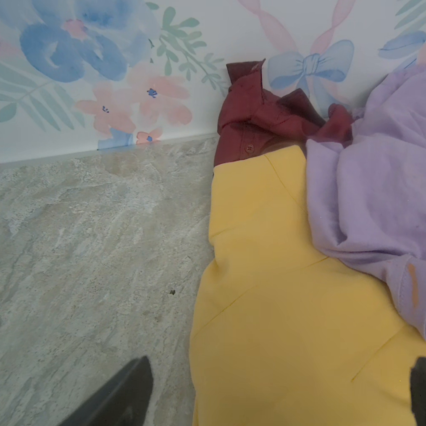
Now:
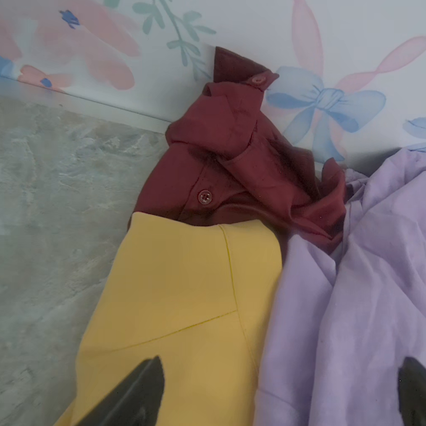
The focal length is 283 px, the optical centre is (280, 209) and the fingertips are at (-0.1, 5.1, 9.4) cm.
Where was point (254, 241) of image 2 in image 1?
[286, 154]
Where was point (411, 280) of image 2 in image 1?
[401, 132]
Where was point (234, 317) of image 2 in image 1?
[286, 195]
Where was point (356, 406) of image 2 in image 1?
[372, 199]
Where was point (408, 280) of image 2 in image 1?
[399, 133]
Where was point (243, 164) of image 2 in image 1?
[261, 114]
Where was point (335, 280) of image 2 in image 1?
[341, 150]
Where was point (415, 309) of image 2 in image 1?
[403, 141]
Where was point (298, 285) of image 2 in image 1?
[318, 161]
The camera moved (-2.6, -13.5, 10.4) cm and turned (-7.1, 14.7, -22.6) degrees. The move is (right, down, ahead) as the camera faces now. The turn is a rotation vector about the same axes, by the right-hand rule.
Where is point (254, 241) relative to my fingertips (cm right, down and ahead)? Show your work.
Same point in image 1: (286, 154)
Lens distortion: small
Corrected for the turn = (286, 154) rotated by (7.1, -14.7, 22.6) degrees = (242, 108)
Disparity in y = 108 - 241 = -133 px
Pixels from centre = 108 - 209 = -101 px
Depth = (focal length * move down - pixels from centre * move ahead) / disparity = (283 * (-13.5) - (-101) * 10.4) / (-133) = (-3820.5 - (-1050.4)) / (-133) = -2770.1 / (-133) = 20.8 cm
Right of the camera ≈ -1.9 cm
Down from the camera ≈ 2.2 cm
Offset = (right, down, depth) - fingertips = (-1.9, 2.2, 20.8) - (-0.1, 5.1, 9.4) = (-1.8, -2.9, 11.4) cm
Between the fingers? no
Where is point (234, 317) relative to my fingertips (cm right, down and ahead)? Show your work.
Same point in image 1: (286, 195)
Lens distortion: small
Corrected for the turn = (286, 195) rotated by (7.1, -14.7, 22.6) degrees = (226, 148)
Disparity in y = 148 - 317 = -169 px
Pixels from centre = 148 - 209 = -61 px
Depth = (focal length * move down - pixels from centre * move ahead) / disparity = (283 * (-13.5) - (-61) * 10.4) / (-169) = (-3820.5 - (-634.4)) / (-169) = -3186.1 / (-169) = 18.9 cm
Right of the camera ≈ -3.1 cm
Down from the camera ≈ 6.7 cm
Offset = (right, down, depth) - fingertips = (-3.1, 6.7, 18.9) - (-0.1, 5.1, 9.4) = (-3.0, 1.6, 9.5) cm
Between the fingers? no
